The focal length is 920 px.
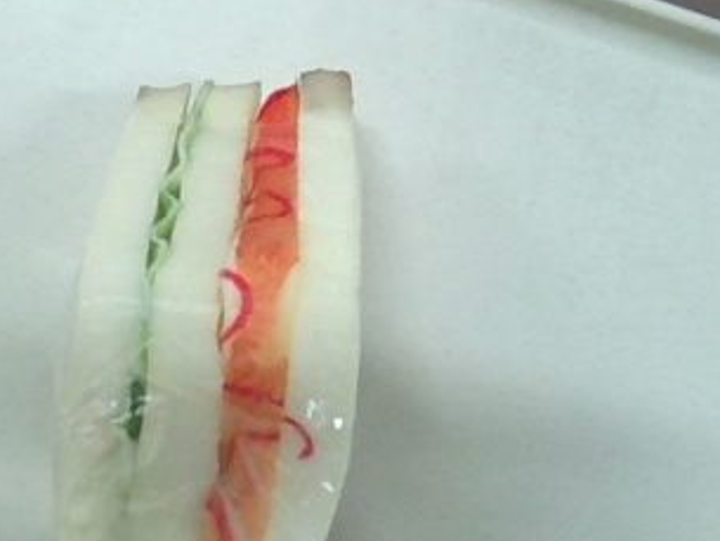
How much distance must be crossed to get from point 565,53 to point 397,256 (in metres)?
0.07

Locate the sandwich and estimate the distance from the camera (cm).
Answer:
(213, 386), 14.2 cm

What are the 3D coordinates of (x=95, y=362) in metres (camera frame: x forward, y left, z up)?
(0.142, 0.042, -0.015)

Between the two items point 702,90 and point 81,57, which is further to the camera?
point 702,90

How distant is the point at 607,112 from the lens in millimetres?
239

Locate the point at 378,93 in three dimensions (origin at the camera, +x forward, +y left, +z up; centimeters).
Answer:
(22.9, -0.4, 4.3)

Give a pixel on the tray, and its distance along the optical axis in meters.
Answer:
(678, 360), 0.249 meters

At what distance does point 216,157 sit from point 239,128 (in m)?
0.01

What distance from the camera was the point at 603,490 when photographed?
24.9 centimetres

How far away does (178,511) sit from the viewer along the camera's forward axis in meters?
0.13

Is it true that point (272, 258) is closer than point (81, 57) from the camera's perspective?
Yes

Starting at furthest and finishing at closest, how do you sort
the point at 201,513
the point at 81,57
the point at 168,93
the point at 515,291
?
the point at 515,291 > the point at 81,57 > the point at 168,93 > the point at 201,513

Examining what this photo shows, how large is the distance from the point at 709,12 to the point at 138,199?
15.7cm

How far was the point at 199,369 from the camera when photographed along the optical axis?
142 mm

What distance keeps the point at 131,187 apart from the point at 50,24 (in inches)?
2.87

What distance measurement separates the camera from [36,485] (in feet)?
0.74

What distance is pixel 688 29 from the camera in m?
0.24

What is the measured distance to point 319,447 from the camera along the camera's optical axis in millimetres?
140

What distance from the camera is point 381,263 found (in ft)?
0.76
